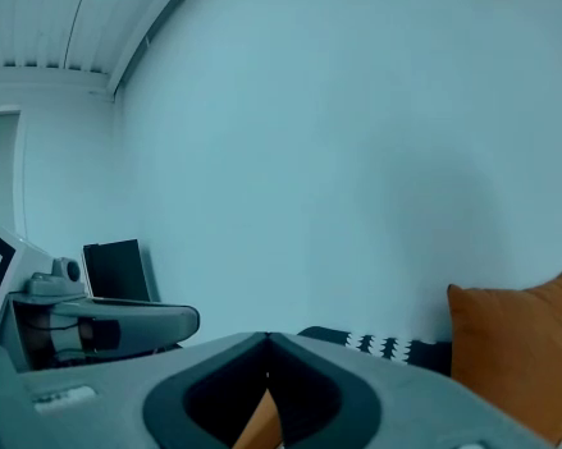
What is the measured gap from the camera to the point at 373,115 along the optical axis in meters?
0.42

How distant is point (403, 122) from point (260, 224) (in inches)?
19.43

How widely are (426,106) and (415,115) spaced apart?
0.117 feet

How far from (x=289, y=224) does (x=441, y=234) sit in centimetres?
39.2

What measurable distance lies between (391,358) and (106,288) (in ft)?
4.93

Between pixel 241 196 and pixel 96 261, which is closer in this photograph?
pixel 241 196

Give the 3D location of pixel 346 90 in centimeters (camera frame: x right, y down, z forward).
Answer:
(17.2, -35.1, 44.2)

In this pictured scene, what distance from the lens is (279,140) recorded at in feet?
1.85

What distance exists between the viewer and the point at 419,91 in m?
0.35

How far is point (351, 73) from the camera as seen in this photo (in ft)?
1.40

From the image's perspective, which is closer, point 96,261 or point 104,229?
point 96,261

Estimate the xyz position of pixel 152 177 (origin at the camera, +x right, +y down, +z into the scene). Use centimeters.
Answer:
(-79.0, -30.5, 105.1)

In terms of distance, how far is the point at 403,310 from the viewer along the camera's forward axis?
42.0 centimetres

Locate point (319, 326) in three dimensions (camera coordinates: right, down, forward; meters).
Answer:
(0.122, 0.316, 0.550)

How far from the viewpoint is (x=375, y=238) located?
452mm

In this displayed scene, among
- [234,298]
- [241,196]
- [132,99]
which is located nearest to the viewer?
[241,196]

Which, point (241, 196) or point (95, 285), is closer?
point (241, 196)

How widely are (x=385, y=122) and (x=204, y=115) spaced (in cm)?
69.9

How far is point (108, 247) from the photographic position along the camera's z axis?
0.95 metres

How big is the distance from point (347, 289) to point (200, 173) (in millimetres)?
720

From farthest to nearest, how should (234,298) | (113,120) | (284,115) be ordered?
(113,120)
(234,298)
(284,115)

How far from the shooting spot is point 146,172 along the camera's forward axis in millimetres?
1100

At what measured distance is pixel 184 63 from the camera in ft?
2.60
